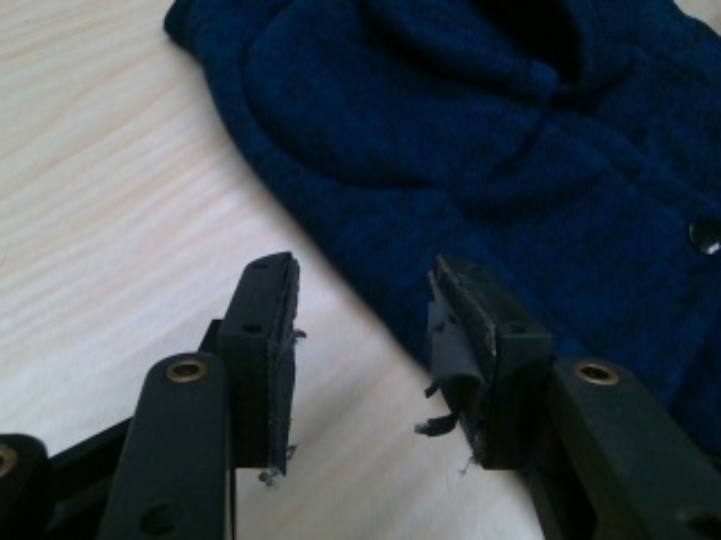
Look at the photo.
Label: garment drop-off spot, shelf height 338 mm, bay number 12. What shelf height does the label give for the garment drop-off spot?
The label gives a shelf height of 338 mm.

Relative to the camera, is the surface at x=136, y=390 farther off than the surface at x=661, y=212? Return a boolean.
false

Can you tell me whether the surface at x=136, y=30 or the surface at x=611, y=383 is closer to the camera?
the surface at x=611, y=383

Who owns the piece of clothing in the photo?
I can't tell who owns it from the photo.

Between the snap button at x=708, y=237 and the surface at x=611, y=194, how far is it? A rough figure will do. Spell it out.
three centimetres

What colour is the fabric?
Dark blue with black flecks

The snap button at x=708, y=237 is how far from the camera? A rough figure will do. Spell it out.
sixteen centimetres

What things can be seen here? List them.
A garment with a button, a wooden surface, gripper fingers

